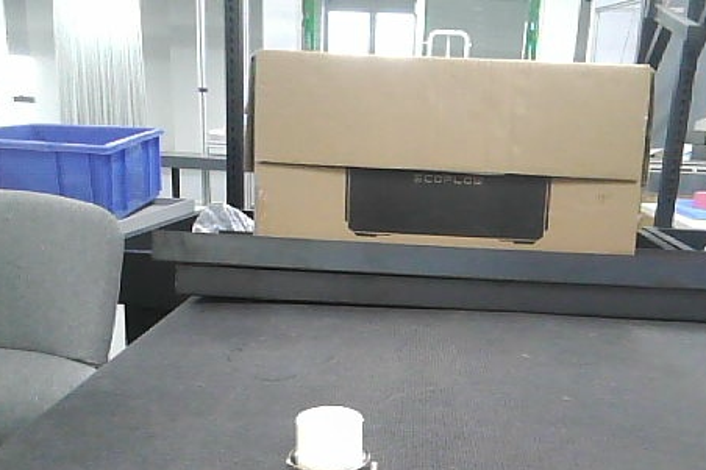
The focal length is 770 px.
Question: How wide is the cardboard box at pixel x=450, y=152, so I know how far to open the claw, in cm? Reply in plain English.
Answer: About 21.8 cm.

Question: Is it the conveyor at pixel x=656, y=467 or the blue crate at pixel x=63, y=163 that's closer to the camera? Reply in plain English.
Answer: The closer one is the conveyor.

Question: please estimate depth for the grey chair at pixel x=13, y=295
Measure in cm. Reply in plain English.
Answer: Roughly 112.8 cm from the viewpoint.

Question: Length of the cardboard box at pixel x=450, y=152, in cm? Reply in plain English.
Answer: 45.9 cm end to end.

